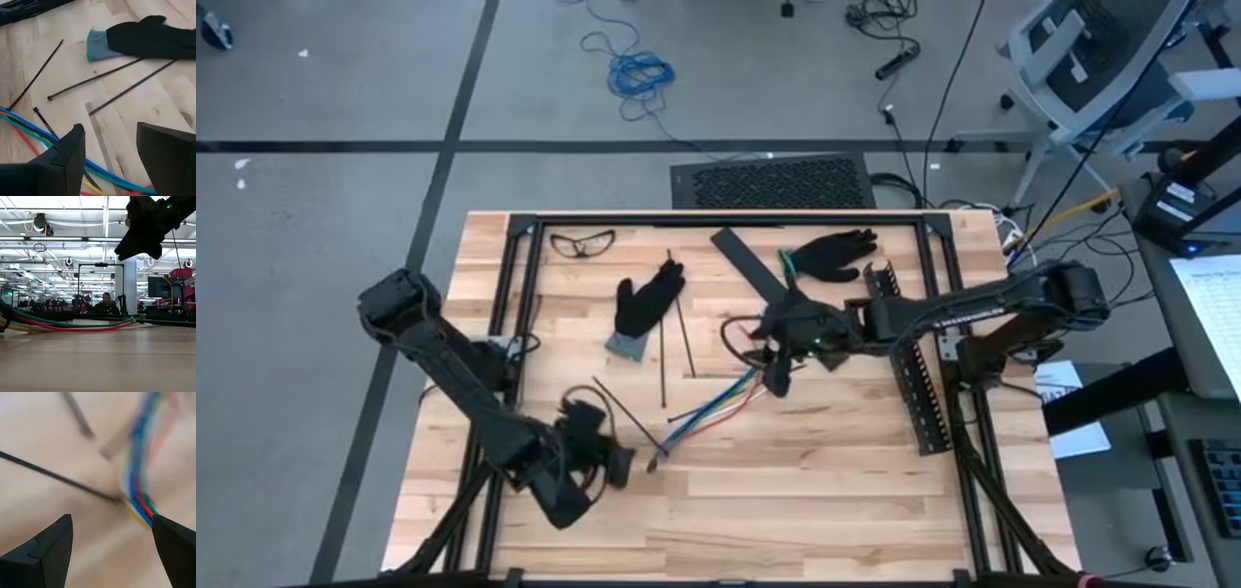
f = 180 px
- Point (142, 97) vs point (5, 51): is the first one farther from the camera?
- No
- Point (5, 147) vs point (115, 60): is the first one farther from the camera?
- No
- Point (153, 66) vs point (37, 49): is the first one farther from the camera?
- No
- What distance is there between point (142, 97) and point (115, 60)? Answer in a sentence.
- Taking depth into account, point (142, 97) and point (115, 60) are 96 millimeters apart.
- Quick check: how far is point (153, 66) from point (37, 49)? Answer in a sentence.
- The straight-line distance between point (153, 66) and point (37, 49) is 255 millimeters.
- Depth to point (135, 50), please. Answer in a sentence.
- The distance from the camera to point (135, 50) comes out to 333 millimeters.
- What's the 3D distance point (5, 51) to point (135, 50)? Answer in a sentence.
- As the crow flies, point (5, 51) to point (135, 50) is 301 millimeters.
